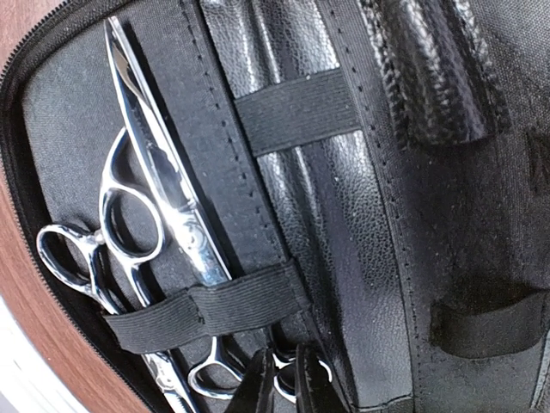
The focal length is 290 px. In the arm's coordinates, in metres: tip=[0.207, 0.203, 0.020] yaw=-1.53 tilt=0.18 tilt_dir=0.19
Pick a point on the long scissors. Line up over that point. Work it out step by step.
Long scissors: at (167, 374)
Spot straight below the gripper: (283, 360)
Error right in the picture ≈ -0.047 m
Error up in the picture ≈ -0.013 m
Picture right, in the arm's axes = (cos(yaw), sin(yaw)) = (cos(-1.53), sin(-1.53)) = (0.041, -0.999)
Picture up, in the arm's axes = (-sin(yaw), cos(yaw)) = (0.999, 0.041)
Move = error right * picture right + error up * picture up = -0.047 * (0.041, -0.999) + (-0.013) * (0.999, 0.041) = (-0.015, 0.046) m
Goal = tip + move = (0.207, 0.203) + (-0.015, 0.046) = (0.192, 0.249) m
Length of the move = sqrt((-0.015)^2 + 0.046^2) = 0.048 m
Already lined up (within 0.02 m)? 0.048 >= 0.02, so no
